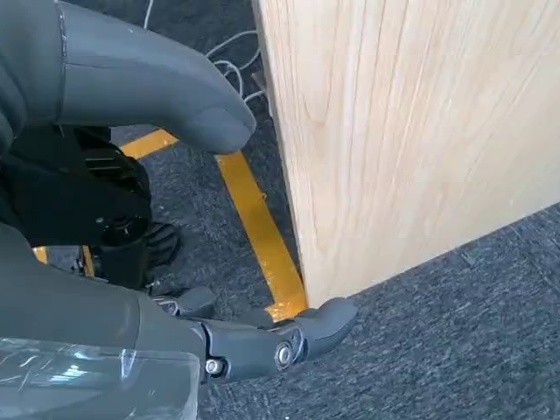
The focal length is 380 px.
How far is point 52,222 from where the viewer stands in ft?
1.030

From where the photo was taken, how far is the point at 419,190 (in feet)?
1.482

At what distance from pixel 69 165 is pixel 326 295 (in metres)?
0.483

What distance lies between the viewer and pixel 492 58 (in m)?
0.300

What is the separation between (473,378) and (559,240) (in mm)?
324

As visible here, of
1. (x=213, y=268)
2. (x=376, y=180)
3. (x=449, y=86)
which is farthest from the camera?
(x=213, y=268)

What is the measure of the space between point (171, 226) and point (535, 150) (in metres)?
0.653

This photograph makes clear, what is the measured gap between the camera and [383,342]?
0.680 meters

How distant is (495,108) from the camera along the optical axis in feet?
1.194

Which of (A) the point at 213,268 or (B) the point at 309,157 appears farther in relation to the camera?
(A) the point at 213,268

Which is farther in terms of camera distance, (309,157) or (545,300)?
(545,300)

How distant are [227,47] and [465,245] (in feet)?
2.684

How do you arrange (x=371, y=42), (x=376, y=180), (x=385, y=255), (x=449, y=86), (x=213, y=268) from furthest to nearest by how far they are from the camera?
(x=213, y=268) > (x=385, y=255) > (x=376, y=180) > (x=449, y=86) > (x=371, y=42)

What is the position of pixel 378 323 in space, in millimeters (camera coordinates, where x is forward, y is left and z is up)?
(696, -177, -206)

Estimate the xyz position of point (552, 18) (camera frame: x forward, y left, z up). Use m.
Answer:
(0.291, -0.200, 0.141)

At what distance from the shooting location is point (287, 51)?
0.212 metres

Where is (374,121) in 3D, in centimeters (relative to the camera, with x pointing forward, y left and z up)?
(30.2, -7.3, 7.0)

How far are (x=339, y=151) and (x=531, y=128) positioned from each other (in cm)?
26.4

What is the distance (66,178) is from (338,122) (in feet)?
0.714

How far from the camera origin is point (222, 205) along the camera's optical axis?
859 millimetres

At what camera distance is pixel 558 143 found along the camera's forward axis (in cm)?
50.9

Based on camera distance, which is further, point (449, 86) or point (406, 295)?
point (406, 295)

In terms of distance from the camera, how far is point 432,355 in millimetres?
665
